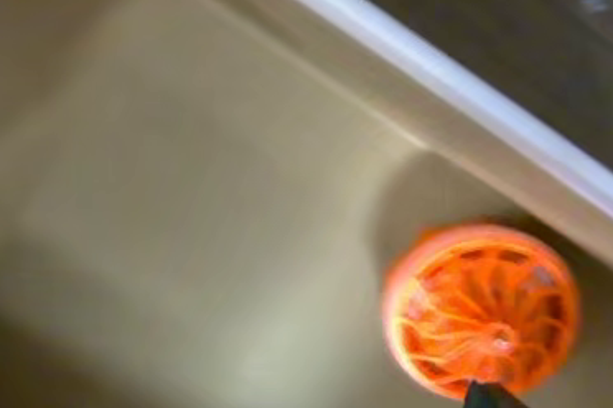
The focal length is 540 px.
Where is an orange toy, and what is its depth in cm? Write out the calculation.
Location: (478, 298)
Edges: (385, 321), (576, 299)
Span in the image = sqrt((576 - 385)**2 + (321 - 299)**2) = 192 px
True span ~ 5.3 cm
Depth = focal length * true span / span in the image = 540 * 5.3 / 192 = 14.9 cm
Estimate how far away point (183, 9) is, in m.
0.16
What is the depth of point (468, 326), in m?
0.15
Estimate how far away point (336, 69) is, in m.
0.16
